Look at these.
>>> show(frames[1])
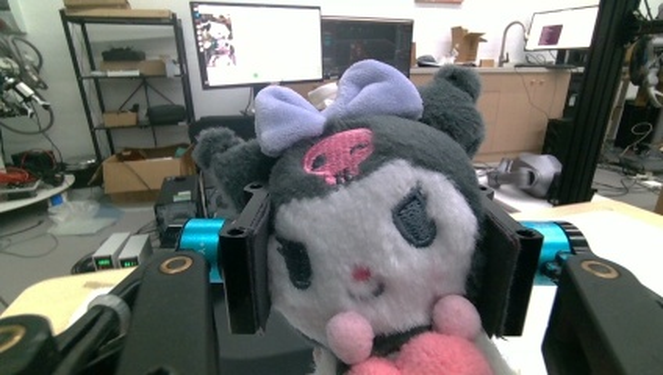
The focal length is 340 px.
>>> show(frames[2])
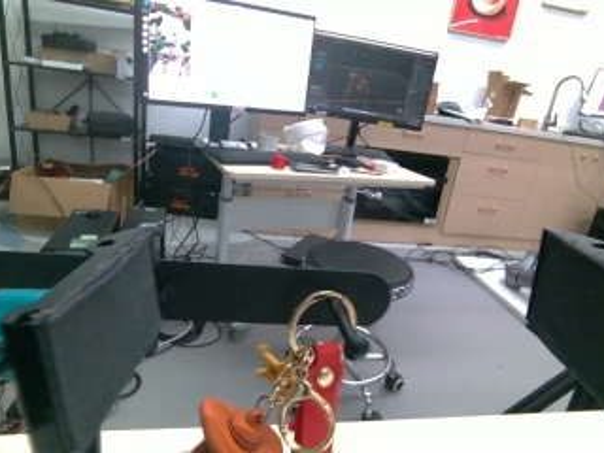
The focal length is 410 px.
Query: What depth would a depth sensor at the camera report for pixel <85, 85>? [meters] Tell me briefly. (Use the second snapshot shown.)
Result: Looks like 2.7 m.
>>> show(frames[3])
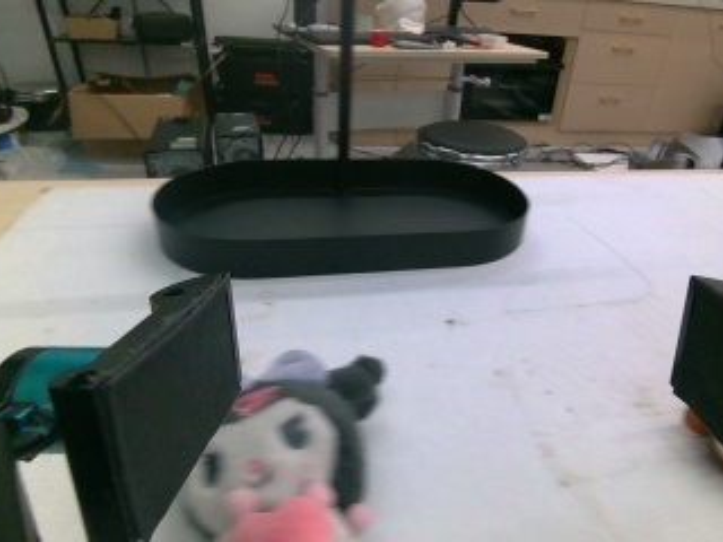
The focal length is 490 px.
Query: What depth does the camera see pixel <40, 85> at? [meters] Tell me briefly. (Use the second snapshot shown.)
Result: Estimated at 2.6 m.
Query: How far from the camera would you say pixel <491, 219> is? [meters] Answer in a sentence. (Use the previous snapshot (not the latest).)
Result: That's 2.7 m.
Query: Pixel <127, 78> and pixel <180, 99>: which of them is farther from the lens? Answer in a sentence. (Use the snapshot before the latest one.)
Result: Pixel <127, 78>, it's more distant.
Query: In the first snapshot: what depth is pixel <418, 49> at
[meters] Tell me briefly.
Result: Somewhere near 3.1 m.
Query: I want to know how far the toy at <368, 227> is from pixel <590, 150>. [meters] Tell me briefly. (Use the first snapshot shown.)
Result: Close to 1.5 m.
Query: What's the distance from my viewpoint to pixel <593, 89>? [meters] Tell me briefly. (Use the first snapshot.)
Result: Maybe 1.2 m.
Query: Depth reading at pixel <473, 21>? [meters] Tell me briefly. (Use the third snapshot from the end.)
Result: Somewhere near 3.2 m.
